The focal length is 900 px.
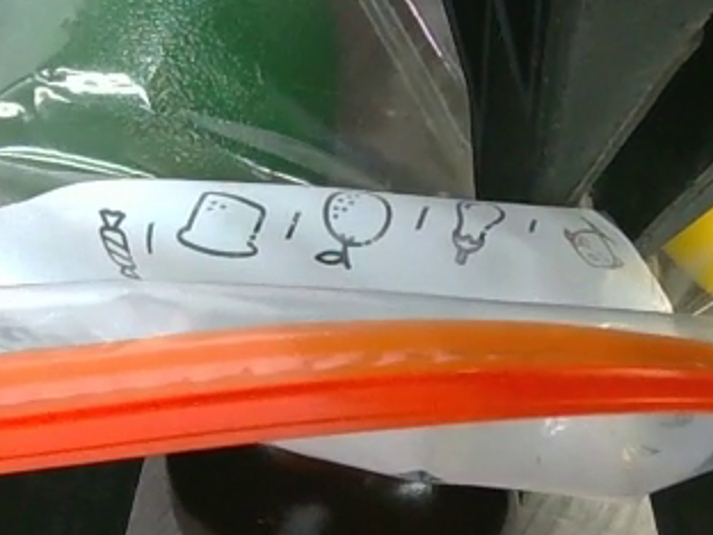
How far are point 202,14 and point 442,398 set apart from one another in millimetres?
119

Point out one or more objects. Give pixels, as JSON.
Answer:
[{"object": "orange zip strip", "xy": [247, 380]}]

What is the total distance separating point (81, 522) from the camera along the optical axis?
0.12 metres

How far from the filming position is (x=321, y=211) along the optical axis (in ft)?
0.35

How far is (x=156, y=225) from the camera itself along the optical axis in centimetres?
10.6

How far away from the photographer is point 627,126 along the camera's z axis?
0.11m

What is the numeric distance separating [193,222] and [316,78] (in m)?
0.09

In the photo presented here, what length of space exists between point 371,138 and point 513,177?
2.69 inches

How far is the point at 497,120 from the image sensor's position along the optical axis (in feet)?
0.44

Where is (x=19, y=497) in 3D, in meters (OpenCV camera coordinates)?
(-0.037, 0.025, 0.102)

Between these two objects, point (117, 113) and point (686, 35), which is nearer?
point (686, 35)

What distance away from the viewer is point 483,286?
107mm

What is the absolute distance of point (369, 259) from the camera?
0.11 m

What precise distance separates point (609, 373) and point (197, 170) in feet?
0.33

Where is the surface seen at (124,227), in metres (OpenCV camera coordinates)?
(-0.027, -0.005, 0.106)

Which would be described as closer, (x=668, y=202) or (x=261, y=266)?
(x=261, y=266)

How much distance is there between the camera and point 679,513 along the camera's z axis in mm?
123
